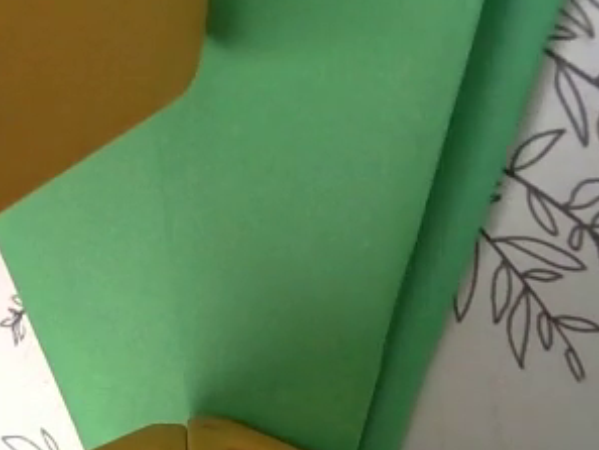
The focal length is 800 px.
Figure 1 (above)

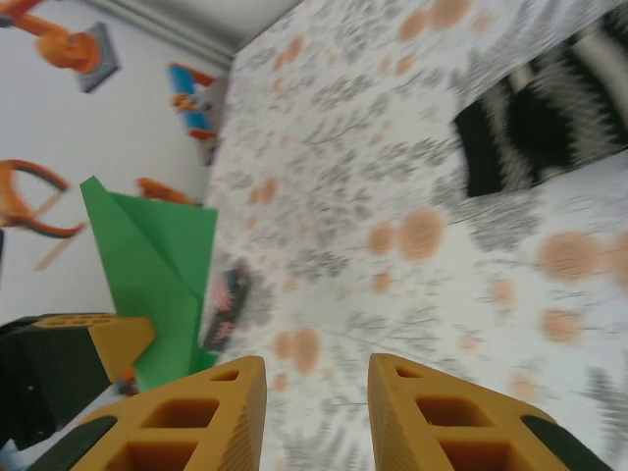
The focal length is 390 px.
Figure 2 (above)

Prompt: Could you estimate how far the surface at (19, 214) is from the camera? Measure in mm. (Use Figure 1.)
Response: It's about 102 mm away.

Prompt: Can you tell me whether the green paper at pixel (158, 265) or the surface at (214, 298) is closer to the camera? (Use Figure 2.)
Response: The green paper at pixel (158, 265) is nearer the lens.

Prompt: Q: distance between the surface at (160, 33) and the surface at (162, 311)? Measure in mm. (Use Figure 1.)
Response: Straight line: 38 mm.

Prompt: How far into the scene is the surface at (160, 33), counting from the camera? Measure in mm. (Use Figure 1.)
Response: 66 mm or so.

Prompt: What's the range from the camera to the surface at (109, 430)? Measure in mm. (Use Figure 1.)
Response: Roughly 103 mm.

